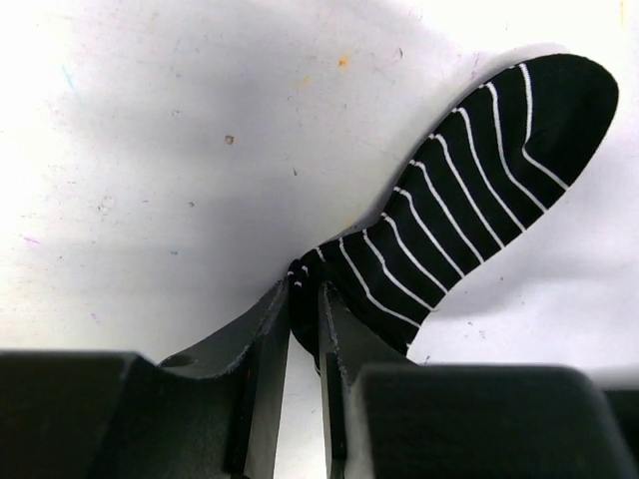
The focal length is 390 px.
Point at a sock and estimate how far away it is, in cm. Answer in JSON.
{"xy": [509, 150], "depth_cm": 15.8}
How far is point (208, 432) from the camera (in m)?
0.055
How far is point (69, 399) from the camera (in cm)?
3.2
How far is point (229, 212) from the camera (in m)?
0.128
